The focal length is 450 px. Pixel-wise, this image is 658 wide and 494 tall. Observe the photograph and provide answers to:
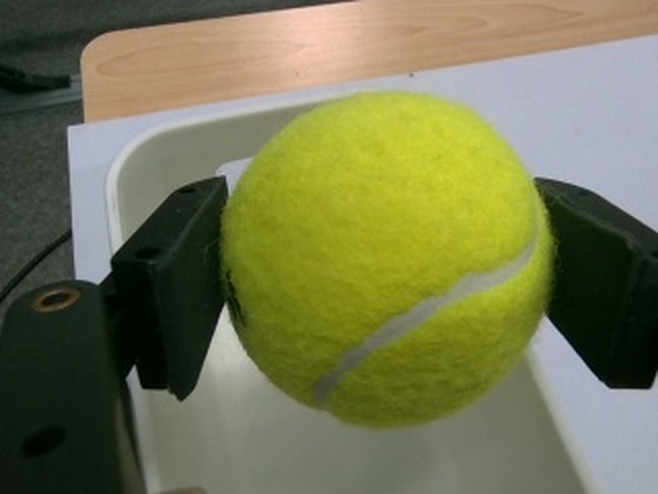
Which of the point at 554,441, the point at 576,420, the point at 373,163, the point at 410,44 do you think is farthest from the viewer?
the point at 410,44

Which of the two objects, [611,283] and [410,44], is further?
[410,44]

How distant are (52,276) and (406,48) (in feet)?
2.928

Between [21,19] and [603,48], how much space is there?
4.885 feet

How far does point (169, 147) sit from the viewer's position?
0.143 m

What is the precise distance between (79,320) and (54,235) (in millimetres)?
1062

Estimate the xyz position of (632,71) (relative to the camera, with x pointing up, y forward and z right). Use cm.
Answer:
(12.0, 29.3, 20.7)

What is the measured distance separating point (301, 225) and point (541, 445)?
9.4cm

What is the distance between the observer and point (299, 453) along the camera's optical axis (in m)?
0.184

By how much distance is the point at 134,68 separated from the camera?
1.001 ft

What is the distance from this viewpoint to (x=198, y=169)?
0.506 ft

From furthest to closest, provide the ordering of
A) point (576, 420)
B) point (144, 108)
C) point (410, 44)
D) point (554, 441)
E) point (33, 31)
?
point (33, 31) > point (410, 44) > point (144, 108) > point (576, 420) > point (554, 441)

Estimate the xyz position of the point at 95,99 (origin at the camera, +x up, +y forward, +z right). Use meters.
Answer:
(0.094, 0.291, -0.149)

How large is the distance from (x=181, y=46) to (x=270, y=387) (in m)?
0.249

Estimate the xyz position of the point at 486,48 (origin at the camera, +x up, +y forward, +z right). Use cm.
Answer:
(14.9, 32.8, 11.8)

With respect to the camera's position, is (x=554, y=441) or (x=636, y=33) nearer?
(x=554, y=441)

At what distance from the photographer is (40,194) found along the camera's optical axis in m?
1.019

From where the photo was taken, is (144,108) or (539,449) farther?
(144,108)

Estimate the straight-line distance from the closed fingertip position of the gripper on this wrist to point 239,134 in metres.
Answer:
0.065

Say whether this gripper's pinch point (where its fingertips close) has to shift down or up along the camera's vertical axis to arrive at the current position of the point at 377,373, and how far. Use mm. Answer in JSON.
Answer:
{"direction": "down", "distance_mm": 22}

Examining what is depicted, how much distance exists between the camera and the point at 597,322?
0.268 ft

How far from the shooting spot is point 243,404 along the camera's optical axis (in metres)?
0.191

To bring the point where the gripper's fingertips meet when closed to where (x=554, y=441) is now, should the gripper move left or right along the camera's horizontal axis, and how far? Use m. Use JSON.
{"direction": "right", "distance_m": 0.045}

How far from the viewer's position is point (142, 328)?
7.7cm

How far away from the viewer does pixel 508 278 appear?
0.061m

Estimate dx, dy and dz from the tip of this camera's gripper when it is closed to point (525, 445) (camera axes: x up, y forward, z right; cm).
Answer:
(-5.9, 1.2, 4.4)

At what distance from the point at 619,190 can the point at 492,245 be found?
0.784 feet
